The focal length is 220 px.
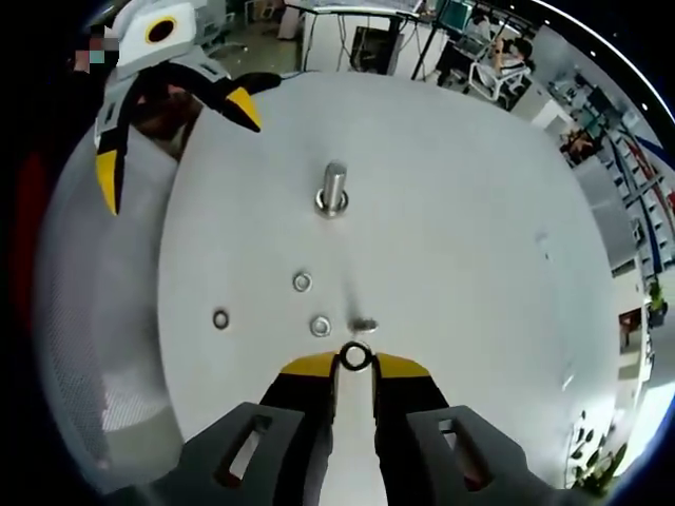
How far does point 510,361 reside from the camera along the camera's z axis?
215 millimetres

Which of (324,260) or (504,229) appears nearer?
(324,260)

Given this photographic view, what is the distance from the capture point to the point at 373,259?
0.233 meters

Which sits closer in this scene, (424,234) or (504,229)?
(424,234)

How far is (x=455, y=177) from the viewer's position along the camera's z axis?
298mm

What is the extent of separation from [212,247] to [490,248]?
35.1 cm

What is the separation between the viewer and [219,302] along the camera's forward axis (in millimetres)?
196

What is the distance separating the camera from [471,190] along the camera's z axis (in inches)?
11.63

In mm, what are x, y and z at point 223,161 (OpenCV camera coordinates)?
(-168, -131, 251)

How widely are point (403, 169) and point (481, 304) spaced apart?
0.205 metres

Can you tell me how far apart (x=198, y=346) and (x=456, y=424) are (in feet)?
0.744

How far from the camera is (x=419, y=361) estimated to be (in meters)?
0.204

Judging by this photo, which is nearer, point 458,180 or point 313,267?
point 313,267

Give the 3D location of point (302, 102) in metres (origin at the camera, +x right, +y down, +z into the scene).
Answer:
(-0.076, -0.265, 0.312)

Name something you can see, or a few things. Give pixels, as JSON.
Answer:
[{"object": "washer", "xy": [355, 357]}]

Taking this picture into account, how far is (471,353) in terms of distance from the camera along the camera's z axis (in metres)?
0.213

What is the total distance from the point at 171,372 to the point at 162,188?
0.243 m

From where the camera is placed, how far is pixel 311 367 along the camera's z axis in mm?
84
